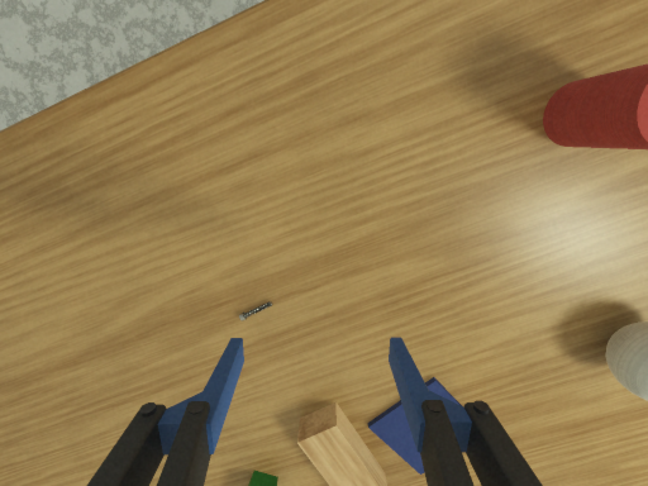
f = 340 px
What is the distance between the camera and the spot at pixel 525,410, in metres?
0.291 m
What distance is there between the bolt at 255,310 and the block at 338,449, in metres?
0.135 m
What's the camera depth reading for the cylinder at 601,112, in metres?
0.173 m
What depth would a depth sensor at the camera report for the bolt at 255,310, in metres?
0.263 m
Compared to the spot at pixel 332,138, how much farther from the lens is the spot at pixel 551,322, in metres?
0.037 m
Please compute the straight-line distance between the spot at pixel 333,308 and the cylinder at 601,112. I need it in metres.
0.203 m
